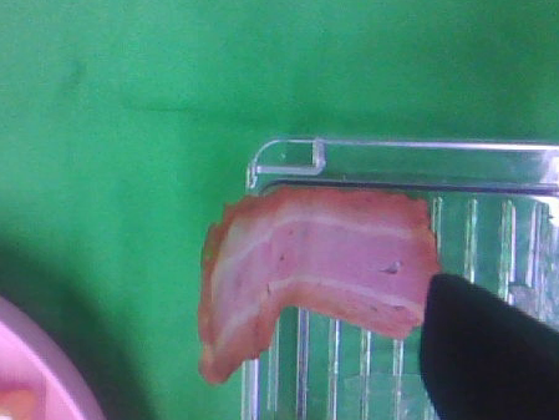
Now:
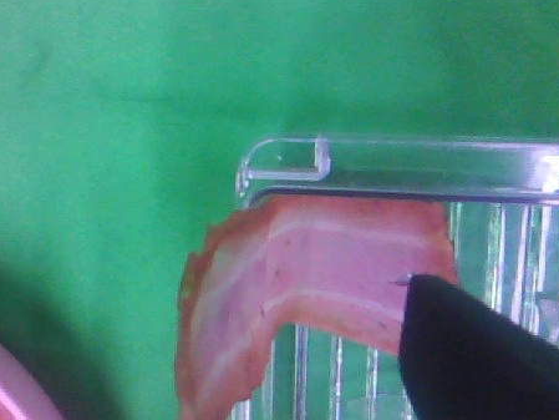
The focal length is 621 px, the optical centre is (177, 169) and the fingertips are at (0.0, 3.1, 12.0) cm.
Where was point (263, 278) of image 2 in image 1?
[269, 260]
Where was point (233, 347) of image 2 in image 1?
[244, 310]
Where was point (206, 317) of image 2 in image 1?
[223, 279]
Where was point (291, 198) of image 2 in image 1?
[294, 191]
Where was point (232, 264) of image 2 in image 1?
[244, 240]
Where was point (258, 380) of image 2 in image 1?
[265, 345]
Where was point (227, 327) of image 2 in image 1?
[239, 293]
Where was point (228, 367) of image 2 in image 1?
[240, 325]
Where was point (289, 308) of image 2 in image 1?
[292, 292]
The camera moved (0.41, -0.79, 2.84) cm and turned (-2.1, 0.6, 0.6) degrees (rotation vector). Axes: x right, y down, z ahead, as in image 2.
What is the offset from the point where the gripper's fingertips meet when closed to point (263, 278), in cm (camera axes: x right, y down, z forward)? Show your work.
In image 1: (269, 260)
Lens distortion: small
Corrected for the turn = (269, 260) rotated by (2.1, -0.6, -0.6) degrees = (263, 236)
Disparity in y = 236 - 278 = -42 px
Pixels from centre = 236 - 169 = 67 px
Depth = (focal length * move down - pixels from centre * move ahead) / disparity = (621 * (-0.79) - 67 * 2.84) / (-42) = (-490.59 - 190.28) / (-42) = -680.87 / (-42) = 16.2 cm
Right of the camera = (x - centre x) * depth / focal length = (263 - 177) * 16.2 / 621 = 2.2 cm
Down from the camera = (y - centre y) * depth / focal length = (278 - 169) * 16.2 / 621 = 2.8 cm
Offset = (right, down, depth) - fingertips = (2.2, 2.8, 16.2) - (0.0, 3.1, 12.0) = (2.2, -0.3, 4.2) cm
Would the fingertips close on that exact spot? no
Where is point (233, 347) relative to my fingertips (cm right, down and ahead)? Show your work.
In image 1: (244, 310)
Lens distortion: small
Corrected for the turn = (244, 310) rotated by (2.1, -0.6, -0.6) degrees = (238, 285)
Disparity in y = 285 - 347 = -62 px
Pixels from centre = 285 - 169 = 116 px
Depth = (focal length * move down - pixels from centre * move ahead) / disparity = (621 * (-0.79) - 116 * 2.84) / (-62) = (-490.59 - 329.44) / (-62) = -820.03 / (-62) = 13.2 cm
Right of the camera = (x - centre x) * depth / focal length = (233 - 177) * 13.2 / 621 = 1.2 cm
Down from the camera = (y - centre y) * depth / focal length = (347 - 169) * 13.2 / 621 = 3.8 cm
Offset = (right, down, depth) - fingertips = (1.2, 3.8, 13.2) - (0.0, 3.1, 12.0) = (1.2, 0.7, 1.2) cm
Would the fingertips close on that exact spot? maybe
